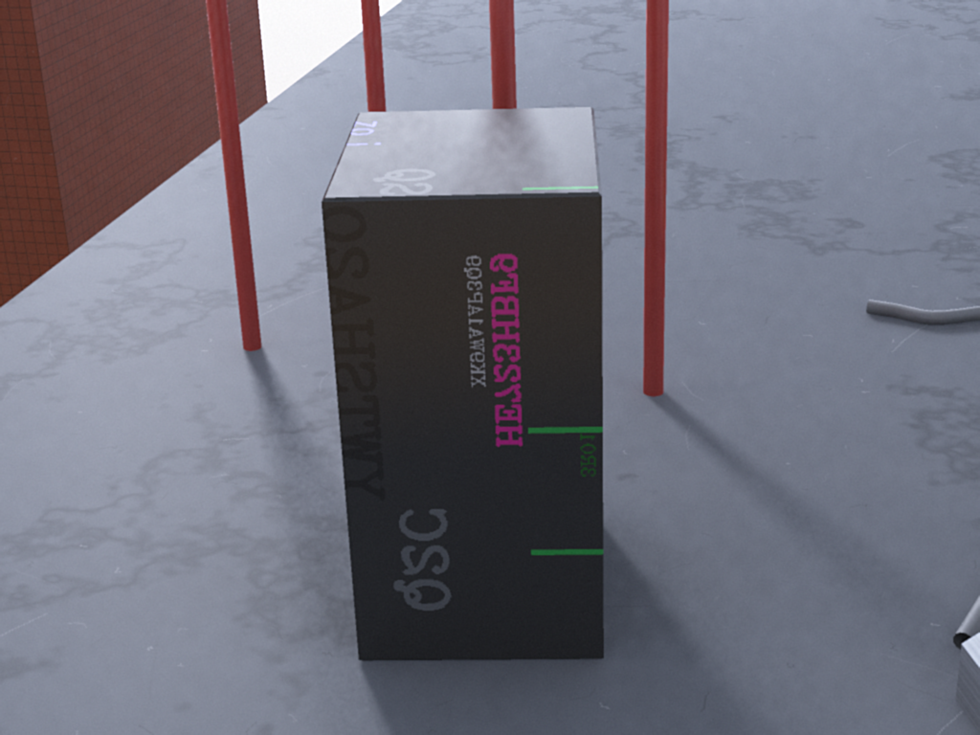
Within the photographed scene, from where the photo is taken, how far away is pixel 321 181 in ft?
2.592

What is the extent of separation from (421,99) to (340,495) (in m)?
0.479

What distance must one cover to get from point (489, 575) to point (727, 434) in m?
0.150

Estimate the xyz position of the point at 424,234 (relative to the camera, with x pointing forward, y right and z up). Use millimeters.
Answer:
(361, -15, 30)

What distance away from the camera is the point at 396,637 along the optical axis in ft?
1.338

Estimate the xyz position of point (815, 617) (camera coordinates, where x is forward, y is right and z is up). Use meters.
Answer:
(0.423, 0.088, -0.067)

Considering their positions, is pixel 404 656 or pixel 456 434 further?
pixel 404 656

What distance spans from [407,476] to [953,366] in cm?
26.0

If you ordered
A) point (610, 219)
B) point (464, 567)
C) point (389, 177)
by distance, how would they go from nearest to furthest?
1. point (389, 177)
2. point (464, 567)
3. point (610, 219)

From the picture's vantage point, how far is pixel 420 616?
0.405 m

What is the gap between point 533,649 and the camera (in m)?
0.408

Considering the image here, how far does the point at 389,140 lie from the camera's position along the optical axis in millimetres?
400

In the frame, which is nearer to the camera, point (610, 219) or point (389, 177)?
point (389, 177)

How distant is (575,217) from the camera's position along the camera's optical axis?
35.8cm

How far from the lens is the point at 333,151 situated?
2.745 ft

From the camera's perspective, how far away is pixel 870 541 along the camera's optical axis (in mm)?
458

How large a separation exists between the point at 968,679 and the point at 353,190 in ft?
0.616

